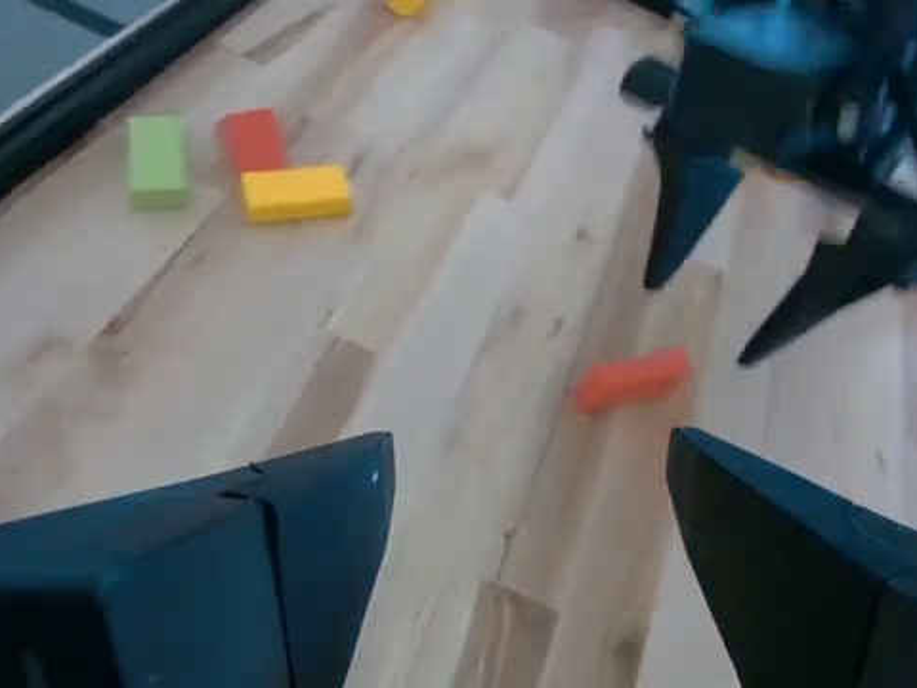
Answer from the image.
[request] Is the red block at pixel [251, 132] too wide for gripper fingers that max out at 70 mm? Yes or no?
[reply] No
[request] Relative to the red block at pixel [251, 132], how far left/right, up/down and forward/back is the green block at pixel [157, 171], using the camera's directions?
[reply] Left 44 mm; down 31 mm; back 26 mm
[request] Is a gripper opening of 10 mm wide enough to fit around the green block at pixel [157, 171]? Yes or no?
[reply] No
